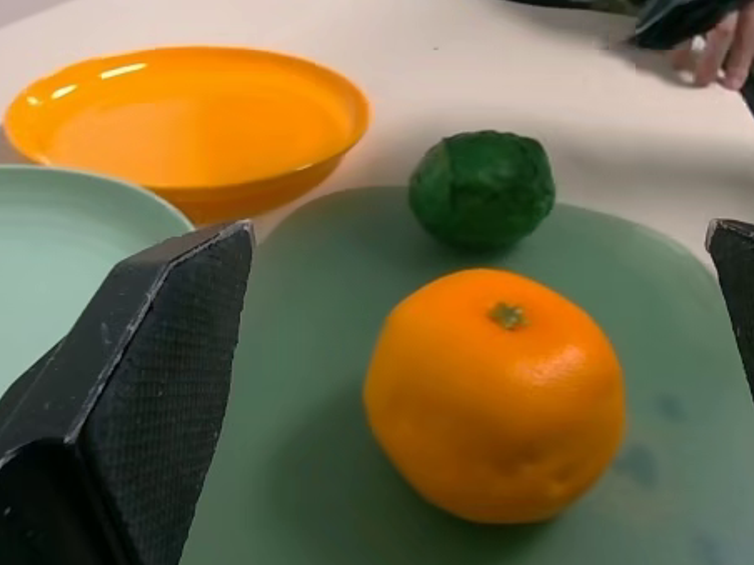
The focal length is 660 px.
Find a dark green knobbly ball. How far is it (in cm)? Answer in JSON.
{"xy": [482, 187], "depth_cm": 28.1}
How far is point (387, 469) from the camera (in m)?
0.20
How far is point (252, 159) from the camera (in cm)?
36.4
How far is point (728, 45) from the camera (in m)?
0.51
